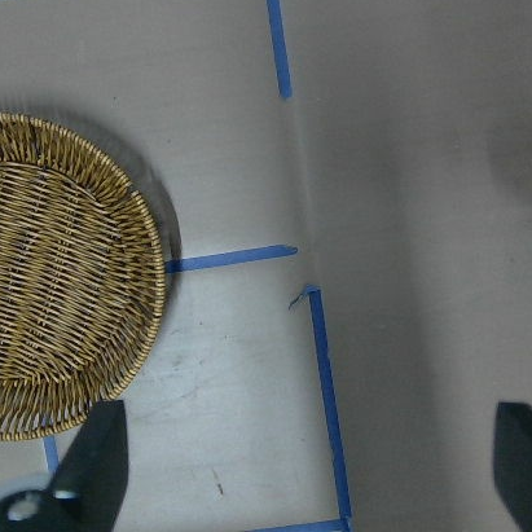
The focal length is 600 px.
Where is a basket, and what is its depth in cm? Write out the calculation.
Location: (7, 198)
Edges: (3, 113), (3, 439)
Span in pixels = 439 − 113 = 326 px
Physical span ≈ 25.3 cm
Depth = focal length × physical span / span in pixels = 600 × 25.3 / 326 = 46.6 cm
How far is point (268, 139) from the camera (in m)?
0.476
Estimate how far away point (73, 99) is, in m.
0.477
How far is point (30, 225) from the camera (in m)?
0.480
